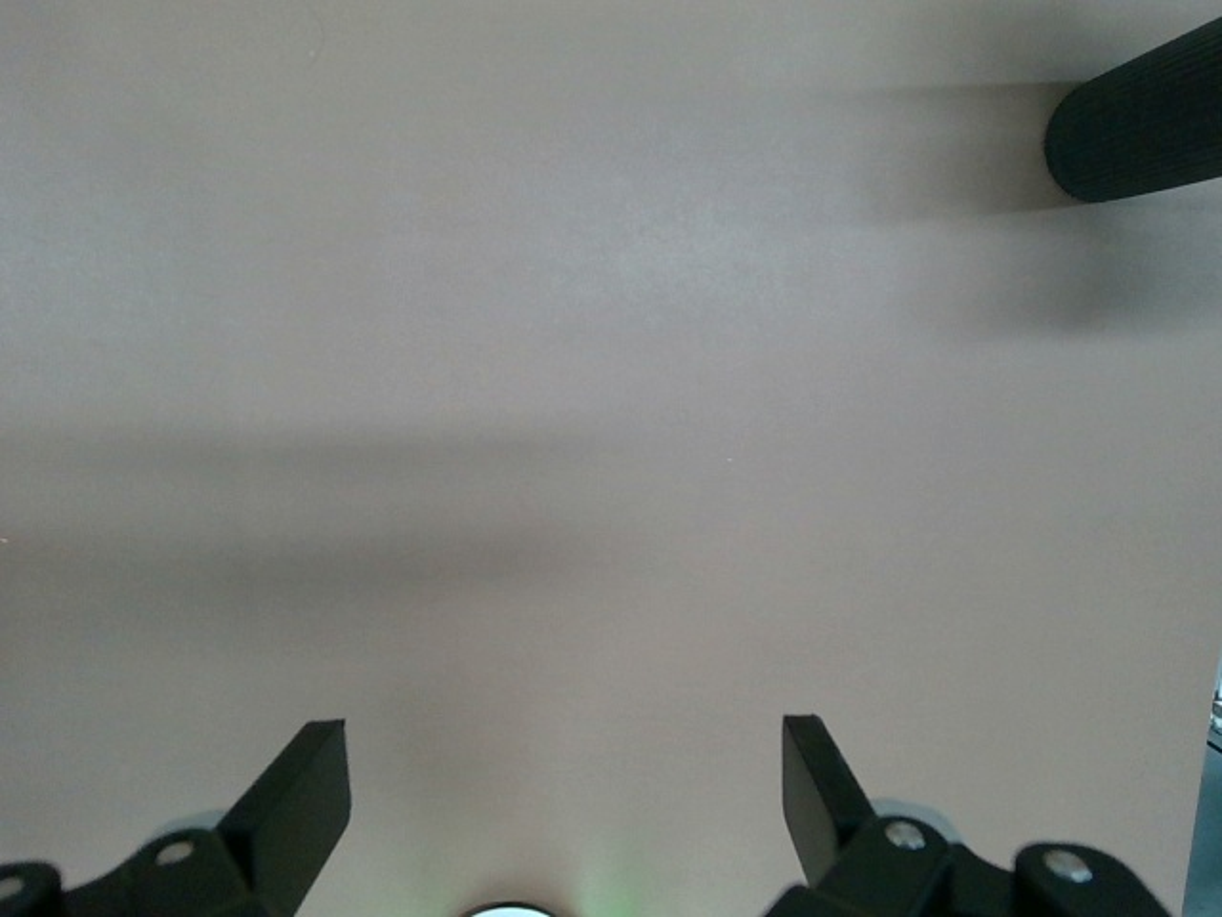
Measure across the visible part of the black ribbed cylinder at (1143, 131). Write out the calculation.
Actual size ≈ 8.9 cm
Opposite edges: (1128, 64), (1156, 189)
Size in pixels = √((1156 - 1128)² + (189 - 64)²) = 128 px
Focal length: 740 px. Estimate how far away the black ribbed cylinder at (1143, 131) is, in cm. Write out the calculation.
Distance from the camera = focal length · actual size / size in pixels = 740 · 8.9 / 128 = 51.5 cm
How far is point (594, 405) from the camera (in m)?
0.621
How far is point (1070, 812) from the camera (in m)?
0.717
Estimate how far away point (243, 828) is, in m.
0.114
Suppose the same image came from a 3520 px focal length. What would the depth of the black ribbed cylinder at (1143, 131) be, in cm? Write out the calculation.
Distance from the camera = focal length · actual size / size in pixels = 3520 · 8.9 / 128 = 244.8 cm
